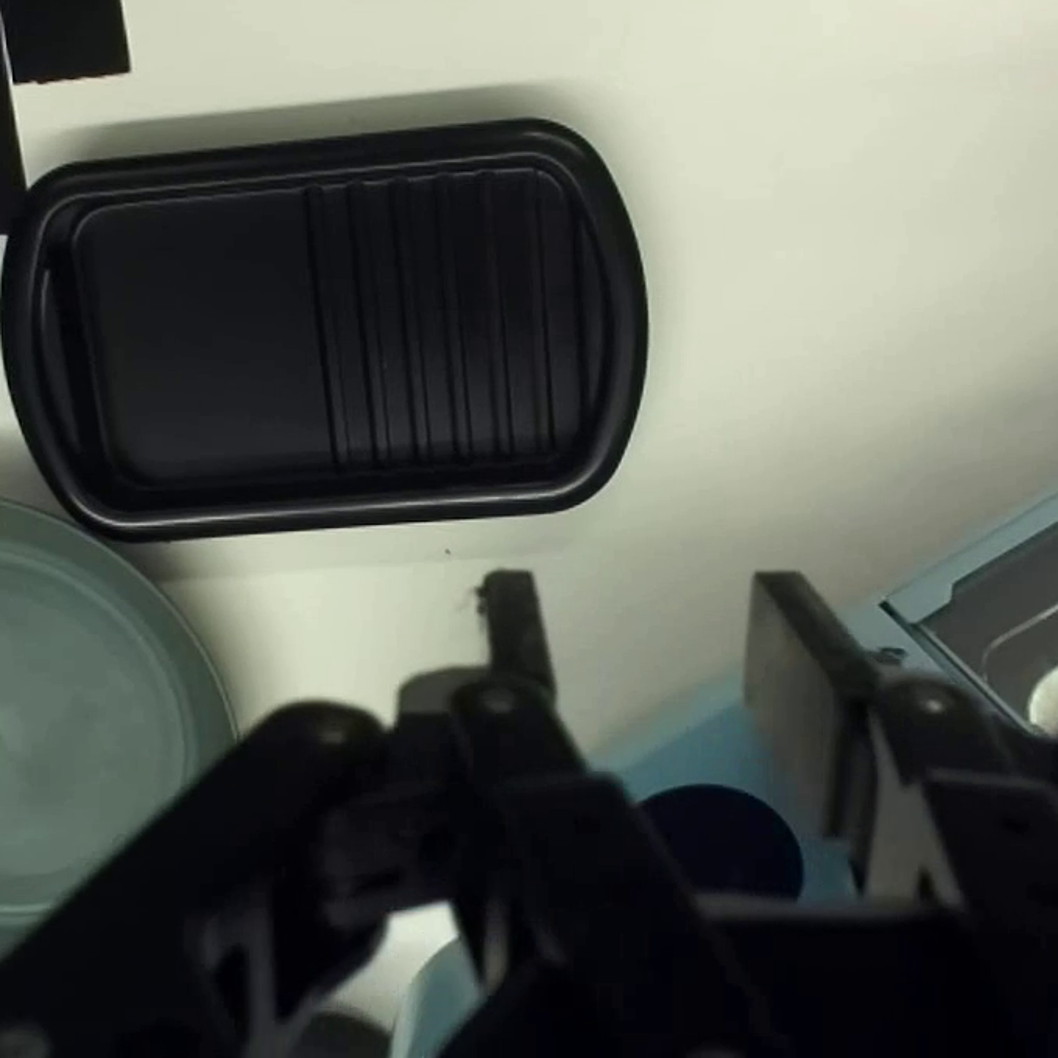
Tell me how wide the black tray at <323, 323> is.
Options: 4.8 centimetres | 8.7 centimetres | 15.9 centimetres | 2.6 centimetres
15.9 centimetres
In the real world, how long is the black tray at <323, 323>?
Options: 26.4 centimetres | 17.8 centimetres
26.4 centimetres
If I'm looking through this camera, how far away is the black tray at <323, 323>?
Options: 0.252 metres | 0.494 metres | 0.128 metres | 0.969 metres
0.494 metres
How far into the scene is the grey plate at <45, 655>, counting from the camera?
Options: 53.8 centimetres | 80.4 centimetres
53.8 centimetres
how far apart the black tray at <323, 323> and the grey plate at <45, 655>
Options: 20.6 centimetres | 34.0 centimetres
20.6 centimetres
